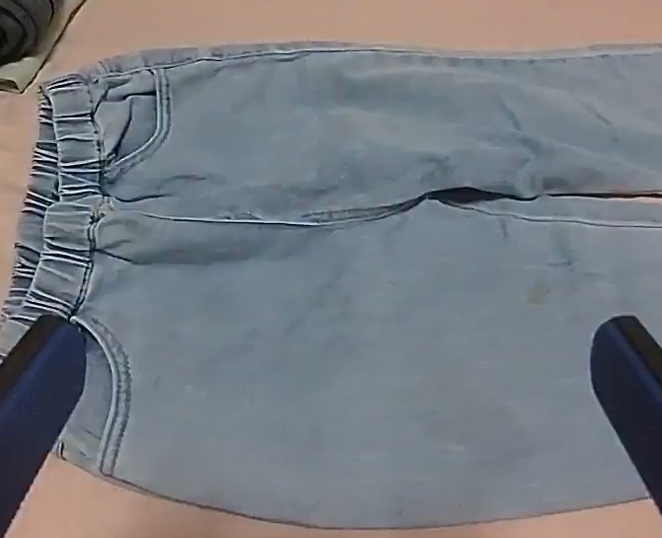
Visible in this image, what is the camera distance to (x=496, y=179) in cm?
38.0

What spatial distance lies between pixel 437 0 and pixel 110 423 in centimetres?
45.9

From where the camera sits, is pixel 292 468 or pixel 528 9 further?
pixel 528 9

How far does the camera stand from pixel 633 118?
1.396ft

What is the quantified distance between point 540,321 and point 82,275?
26.3 centimetres

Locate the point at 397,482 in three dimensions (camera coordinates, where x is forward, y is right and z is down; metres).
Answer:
(0.279, 0.030, 0.102)

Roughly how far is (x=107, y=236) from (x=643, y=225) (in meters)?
0.34

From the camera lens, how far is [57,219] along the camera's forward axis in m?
0.35

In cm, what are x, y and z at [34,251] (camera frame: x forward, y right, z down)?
(35.3, -18.5, -0.5)

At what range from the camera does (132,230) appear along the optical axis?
0.35 m

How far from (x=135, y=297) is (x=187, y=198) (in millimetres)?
68

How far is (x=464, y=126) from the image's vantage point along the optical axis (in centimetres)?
39.9

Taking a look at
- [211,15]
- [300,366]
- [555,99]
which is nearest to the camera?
[300,366]

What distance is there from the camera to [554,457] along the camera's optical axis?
0.924 feet

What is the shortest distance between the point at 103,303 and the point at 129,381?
5.2 centimetres

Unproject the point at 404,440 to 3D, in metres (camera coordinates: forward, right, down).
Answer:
(0.292, 0.035, 0.085)

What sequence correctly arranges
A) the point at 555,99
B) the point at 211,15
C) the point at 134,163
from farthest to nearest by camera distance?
the point at 211,15, the point at 555,99, the point at 134,163

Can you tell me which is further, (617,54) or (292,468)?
(617,54)

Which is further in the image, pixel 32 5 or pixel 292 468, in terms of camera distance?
pixel 32 5

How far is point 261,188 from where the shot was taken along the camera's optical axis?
363 mm

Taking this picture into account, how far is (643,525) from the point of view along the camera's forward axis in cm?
25.8

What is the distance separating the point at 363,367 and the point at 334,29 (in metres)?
0.32

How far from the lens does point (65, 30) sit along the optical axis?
0.51 meters
